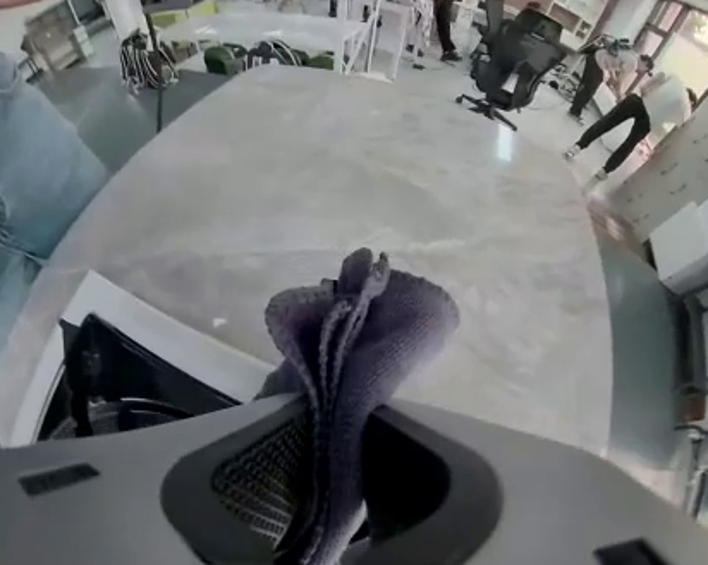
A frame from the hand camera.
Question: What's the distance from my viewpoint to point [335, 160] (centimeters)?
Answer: 29.2 cm

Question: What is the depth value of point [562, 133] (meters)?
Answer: 2.271 m

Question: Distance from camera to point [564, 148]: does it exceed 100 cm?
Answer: yes

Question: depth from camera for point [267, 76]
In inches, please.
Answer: 14.2 in

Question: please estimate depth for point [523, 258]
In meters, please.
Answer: 0.274 m

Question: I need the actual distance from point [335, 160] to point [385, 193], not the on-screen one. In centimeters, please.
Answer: 7.4 cm

